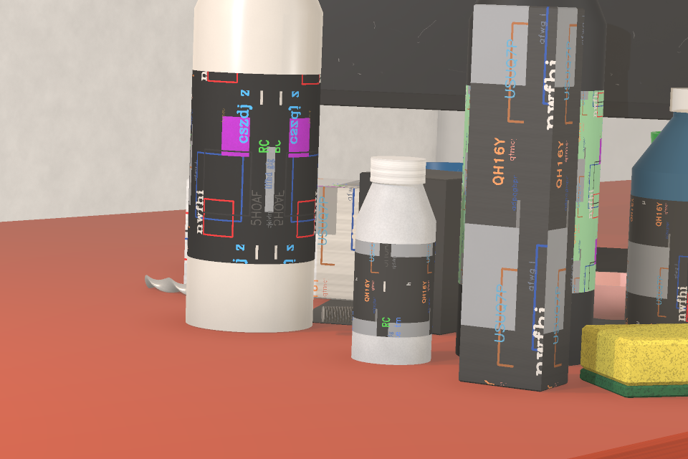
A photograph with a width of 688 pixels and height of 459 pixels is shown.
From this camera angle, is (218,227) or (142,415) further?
(218,227)

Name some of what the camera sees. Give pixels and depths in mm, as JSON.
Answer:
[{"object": "box", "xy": [521, 196], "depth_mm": 1140}]

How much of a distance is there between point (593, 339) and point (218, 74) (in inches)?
11.07

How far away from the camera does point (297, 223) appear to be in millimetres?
1314

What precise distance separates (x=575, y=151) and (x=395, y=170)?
106 mm

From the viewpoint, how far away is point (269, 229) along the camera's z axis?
1.304 metres

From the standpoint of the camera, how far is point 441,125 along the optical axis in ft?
17.767

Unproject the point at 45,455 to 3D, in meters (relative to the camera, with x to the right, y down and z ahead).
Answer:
(-0.125, 0.095, 0.945)

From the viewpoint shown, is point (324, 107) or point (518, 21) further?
point (324, 107)

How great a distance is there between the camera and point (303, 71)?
1.306m

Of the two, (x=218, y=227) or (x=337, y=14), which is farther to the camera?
(x=337, y=14)

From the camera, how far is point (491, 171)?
3.765 feet

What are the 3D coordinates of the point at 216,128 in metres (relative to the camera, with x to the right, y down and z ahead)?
(-0.074, -0.058, 1.303)

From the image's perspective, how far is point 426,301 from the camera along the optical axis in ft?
3.995

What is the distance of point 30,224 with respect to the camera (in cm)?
187.0

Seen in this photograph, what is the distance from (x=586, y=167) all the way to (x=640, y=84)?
441 mm

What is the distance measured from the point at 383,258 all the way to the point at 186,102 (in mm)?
3482

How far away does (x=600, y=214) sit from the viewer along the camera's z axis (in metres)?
2.146
